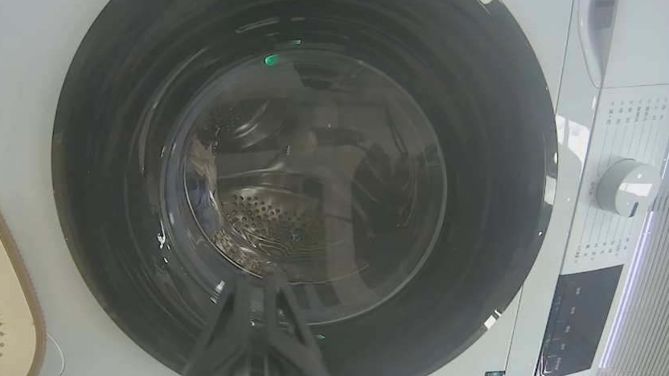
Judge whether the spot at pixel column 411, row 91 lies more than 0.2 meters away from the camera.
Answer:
Yes.
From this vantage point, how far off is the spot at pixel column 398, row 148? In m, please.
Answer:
0.399 meters.
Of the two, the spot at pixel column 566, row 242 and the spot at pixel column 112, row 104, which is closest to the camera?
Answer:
The spot at pixel column 112, row 104.
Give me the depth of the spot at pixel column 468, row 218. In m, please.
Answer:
0.389 meters.
